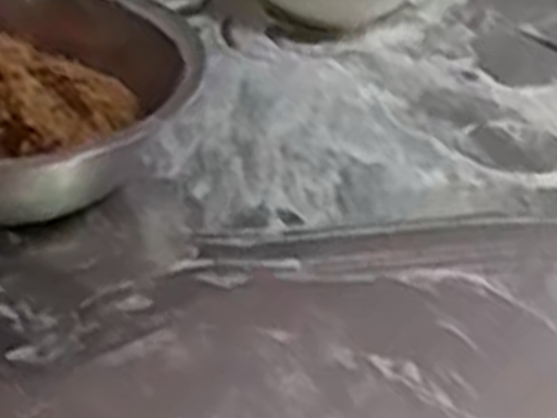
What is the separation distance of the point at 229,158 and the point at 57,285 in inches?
7.02

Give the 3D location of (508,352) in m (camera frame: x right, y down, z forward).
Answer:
(0.127, 0.081, 0.709)

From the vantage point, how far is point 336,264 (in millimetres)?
757

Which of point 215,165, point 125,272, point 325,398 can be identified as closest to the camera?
point 325,398

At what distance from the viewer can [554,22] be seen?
1.072 metres

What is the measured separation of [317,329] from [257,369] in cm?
5.4

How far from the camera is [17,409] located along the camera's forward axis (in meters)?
0.630

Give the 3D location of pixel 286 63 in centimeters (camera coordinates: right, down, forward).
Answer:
(0.5, -11.5, 96.6)

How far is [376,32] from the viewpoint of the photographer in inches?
40.89

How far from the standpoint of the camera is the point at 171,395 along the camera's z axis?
0.651 metres

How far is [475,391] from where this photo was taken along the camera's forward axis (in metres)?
0.682

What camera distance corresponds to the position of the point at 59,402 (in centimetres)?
63.8

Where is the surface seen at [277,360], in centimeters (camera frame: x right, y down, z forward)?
(-0.1, 8.4, 68.0)

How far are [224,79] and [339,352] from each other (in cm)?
31.2

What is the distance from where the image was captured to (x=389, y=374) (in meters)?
0.683

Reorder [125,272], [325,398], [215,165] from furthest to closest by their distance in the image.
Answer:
[215,165], [125,272], [325,398]

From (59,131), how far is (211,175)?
0.353ft

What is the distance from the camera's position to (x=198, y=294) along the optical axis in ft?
2.387

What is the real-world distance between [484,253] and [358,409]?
0.172 metres

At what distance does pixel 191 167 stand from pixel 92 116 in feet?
0.251

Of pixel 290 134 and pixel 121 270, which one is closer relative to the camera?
pixel 121 270

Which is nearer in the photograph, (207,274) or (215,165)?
(207,274)
